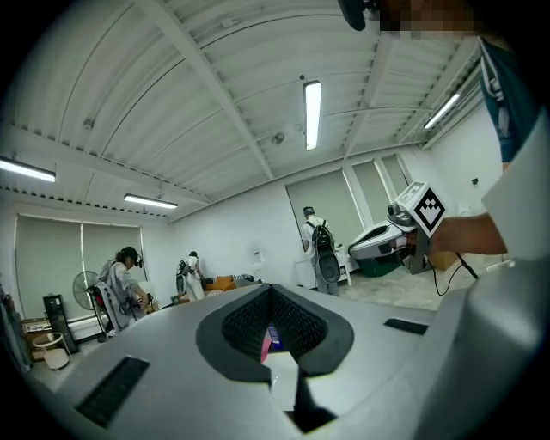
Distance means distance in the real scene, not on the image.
Input: how far apart the spot at pixel x=271, y=181 and the spot at pixel x=222, y=253
Answer in a sentence.
Output: That's roughly 244 cm.
Input: how far apart the spot at pixel x=346, y=276 and the spot at pixel x=342, y=231
Answer in a sentence.
Output: That's roughly 113 cm.
Input: how far apart the spot at pixel x=329, y=126 and the spot at pixel x=361, y=229
Answer in a sentence.
Output: That's roughly 248 cm.
Input: At what distance from the camera does the spot at pixel x=276, y=106 appear? Answer in a sentence.
Output: It's about 142 cm away.
Input: I'd like the distance from the camera to the spot at pixel x=271, y=181. Tell me briefly.
Output: About 341 cm.
Input: From where this photo was taken, how far away is the spot at pixel x=361, y=229? Tell me briefly.
Output: 293 cm from the camera.
Input: Compared with the spot at pixel x=346, y=276, is the spot at pixel x=342, y=231 closer to the camera? Yes or no?
Output: No.
Input: Looking at this photo, what's the depth of the spot at pixel x=329, y=126? Tell me briefly.
Output: Somewhere near 200 cm.
